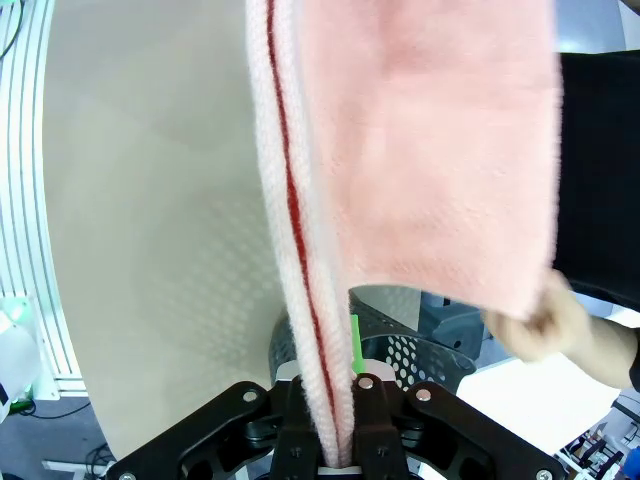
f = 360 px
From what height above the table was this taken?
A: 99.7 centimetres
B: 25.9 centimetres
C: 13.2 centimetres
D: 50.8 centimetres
D
